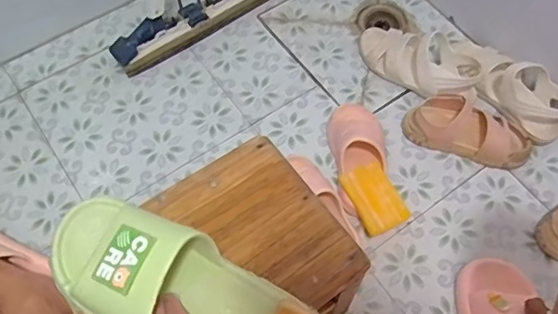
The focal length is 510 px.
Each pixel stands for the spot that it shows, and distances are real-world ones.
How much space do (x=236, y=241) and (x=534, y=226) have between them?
1.761 feet

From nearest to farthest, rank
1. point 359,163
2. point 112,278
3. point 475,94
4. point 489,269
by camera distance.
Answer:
point 112,278, point 489,269, point 359,163, point 475,94

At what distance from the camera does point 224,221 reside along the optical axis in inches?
21.86

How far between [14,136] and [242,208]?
0.547 metres

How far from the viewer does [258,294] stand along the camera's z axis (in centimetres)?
48.3

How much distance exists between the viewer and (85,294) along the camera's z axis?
0.466 meters

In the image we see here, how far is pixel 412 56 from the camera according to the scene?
37.25 inches

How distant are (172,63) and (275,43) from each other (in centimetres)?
20.4

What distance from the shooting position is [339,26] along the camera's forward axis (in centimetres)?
103.7

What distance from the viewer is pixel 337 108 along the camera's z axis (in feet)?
3.000

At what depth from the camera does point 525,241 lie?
0.807 m

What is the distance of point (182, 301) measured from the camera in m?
0.483

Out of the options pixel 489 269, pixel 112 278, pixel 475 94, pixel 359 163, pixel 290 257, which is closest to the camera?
pixel 112 278

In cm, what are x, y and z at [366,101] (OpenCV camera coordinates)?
(16.2, -10.3, 94.3)

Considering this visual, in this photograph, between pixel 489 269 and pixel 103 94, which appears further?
pixel 103 94

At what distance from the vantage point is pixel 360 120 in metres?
0.874

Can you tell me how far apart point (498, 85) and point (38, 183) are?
81.8 centimetres

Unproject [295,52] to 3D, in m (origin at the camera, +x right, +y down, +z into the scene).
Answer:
(0.033, -0.206, 1.003)

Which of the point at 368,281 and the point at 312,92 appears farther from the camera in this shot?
the point at 312,92

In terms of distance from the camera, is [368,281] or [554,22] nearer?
[368,281]

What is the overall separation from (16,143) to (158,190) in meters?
0.268

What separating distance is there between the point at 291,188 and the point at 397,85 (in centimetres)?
45.8

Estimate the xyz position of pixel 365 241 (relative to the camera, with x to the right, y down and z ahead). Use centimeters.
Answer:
(13.7, 13.4, 79.8)
